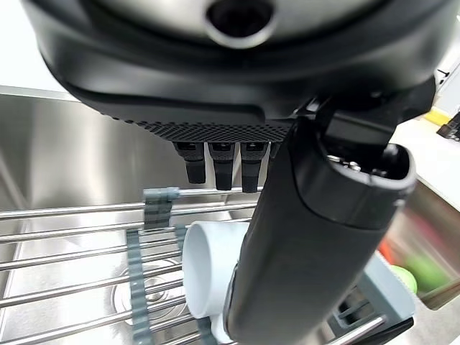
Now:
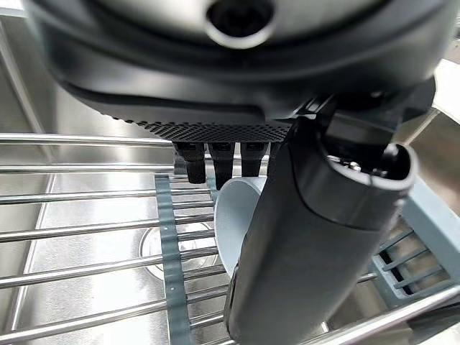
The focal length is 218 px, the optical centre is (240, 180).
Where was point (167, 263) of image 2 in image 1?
[136, 318]
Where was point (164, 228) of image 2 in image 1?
[133, 284]
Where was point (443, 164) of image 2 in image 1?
hidden
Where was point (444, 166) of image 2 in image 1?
hidden
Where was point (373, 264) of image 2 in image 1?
hidden
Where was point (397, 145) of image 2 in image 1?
on the gripper
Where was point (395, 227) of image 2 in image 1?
hidden
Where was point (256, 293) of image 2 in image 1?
on the gripper
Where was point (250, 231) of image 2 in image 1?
on the gripper
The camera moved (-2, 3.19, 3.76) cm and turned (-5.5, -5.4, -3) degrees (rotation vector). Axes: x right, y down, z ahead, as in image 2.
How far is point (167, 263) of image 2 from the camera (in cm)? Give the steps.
Match in image 1: (136, 318)
Lens distortion: small
Without the rotation = (136, 318) rotated by (5.5, 5.4, 3) degrees = (159, 281)
Shift in y = 281 − 263 = 18 px
Pixels from centre = 281 − 180 = 101 px
Depth = (focal length × move down − pixels from centre × move ahead) / shift = (218 × 3.19 − 101 × 3.76) / 18 = (695.42 − 379.76) / 18 = 315.66 / 18 = 17.5 cm
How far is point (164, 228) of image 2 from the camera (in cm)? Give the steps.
Match in image 1: (133, 284)
Lens distortion: small
Without the rotation = (133, 284) rotated by (5.5, 5.4, 3) degrees = (157, 251)
Shift in y = 251 − 228 = 23 px
Pixels from centre = 251 − 180 = 71 px
Depth = (focal length × move down − pixels from centre × move ahead) / shift = (218 × 3.19 − 71 × 3.76) / 23 = (695.42 − 266.96) / 23 = 428.46 / 23 = 18.6 cm
